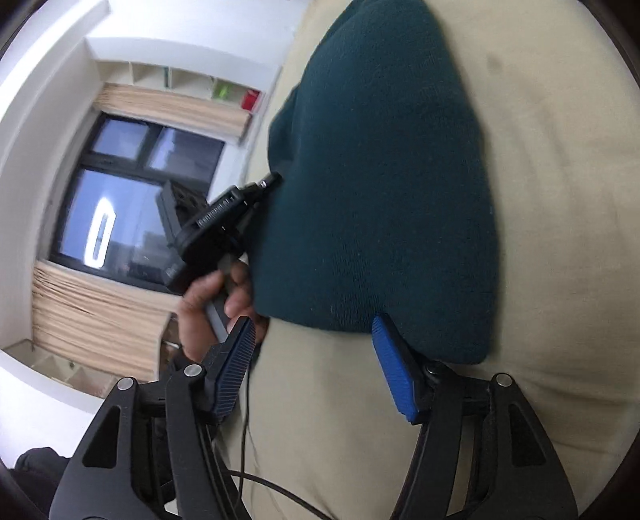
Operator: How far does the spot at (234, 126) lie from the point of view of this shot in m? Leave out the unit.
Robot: 2.2
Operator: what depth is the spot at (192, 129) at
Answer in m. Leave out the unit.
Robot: 2.1
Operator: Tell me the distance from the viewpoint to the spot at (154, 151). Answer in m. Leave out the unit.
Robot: 2.1
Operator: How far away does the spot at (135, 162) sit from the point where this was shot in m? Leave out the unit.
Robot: 2.1
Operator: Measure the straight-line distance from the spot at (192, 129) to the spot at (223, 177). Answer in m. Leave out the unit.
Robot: 0.7
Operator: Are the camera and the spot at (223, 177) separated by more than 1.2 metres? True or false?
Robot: True
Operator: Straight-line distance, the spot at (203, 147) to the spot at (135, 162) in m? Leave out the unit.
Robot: 0.9
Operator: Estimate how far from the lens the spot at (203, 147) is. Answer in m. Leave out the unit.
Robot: 2.4
